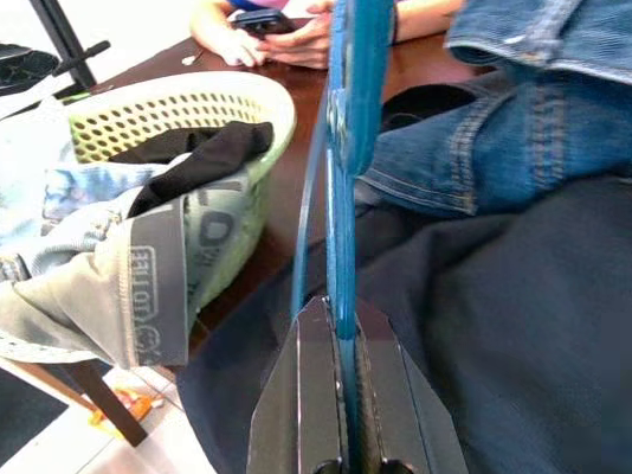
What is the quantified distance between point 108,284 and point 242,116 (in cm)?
23.2

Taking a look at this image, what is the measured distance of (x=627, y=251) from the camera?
0.177 m

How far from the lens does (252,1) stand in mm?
833

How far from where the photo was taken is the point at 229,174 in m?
0.249

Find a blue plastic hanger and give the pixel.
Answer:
(341,149)

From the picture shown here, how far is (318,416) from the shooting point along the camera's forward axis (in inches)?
2.71

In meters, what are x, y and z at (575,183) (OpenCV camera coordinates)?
(0.116, -0.024, 0.216)

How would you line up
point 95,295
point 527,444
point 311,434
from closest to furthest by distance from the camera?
point 311,434
point 527,444
point 95,295

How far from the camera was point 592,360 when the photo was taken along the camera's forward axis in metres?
0.154

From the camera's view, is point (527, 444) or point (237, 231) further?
point (237, 231)

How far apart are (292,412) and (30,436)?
1.178 m

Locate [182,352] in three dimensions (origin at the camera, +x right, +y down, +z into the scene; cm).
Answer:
(-6.4, 5.5, 22.5)

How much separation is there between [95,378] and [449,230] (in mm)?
884

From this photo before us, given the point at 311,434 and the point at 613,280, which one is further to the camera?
the point at 613,280

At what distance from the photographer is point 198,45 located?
857 mm

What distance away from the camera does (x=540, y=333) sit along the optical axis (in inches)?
6.55

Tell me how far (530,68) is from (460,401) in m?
0.145

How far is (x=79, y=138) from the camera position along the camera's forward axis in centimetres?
42.4
